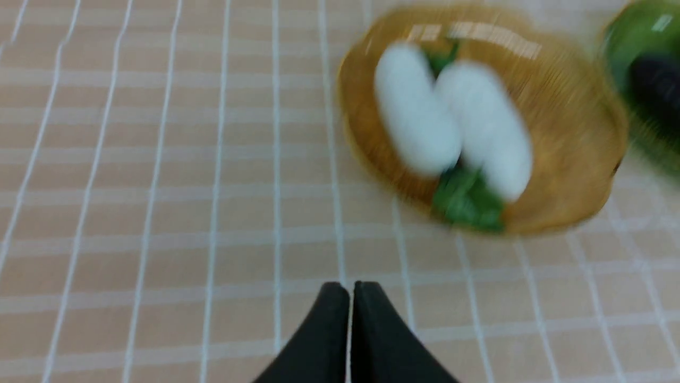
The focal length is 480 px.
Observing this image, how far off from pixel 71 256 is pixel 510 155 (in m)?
0.303

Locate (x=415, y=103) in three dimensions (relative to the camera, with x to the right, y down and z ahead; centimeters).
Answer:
(4.9, -6.3, 32.5)

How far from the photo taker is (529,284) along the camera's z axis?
1.166 feet

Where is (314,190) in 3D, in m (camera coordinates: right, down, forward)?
(-0.022, -0.006, 0.374)

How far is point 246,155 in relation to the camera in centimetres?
38.3

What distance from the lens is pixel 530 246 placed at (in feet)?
1.213

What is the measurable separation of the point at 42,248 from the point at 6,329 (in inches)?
2.25

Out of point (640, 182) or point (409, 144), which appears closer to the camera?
point (409, 144)

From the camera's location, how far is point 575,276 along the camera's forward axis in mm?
362

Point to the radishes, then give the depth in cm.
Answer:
(414, 112), 32.2 cm

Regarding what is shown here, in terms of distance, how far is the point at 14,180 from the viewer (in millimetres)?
355

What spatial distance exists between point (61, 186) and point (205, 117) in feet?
0.386

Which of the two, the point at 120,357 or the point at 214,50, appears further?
the point at 214,50

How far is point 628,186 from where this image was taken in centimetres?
40.4

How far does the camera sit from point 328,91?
41.8 cm

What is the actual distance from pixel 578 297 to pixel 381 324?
1.028 ft

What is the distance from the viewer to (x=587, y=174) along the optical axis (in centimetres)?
38.2

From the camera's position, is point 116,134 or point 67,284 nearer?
point 67,284
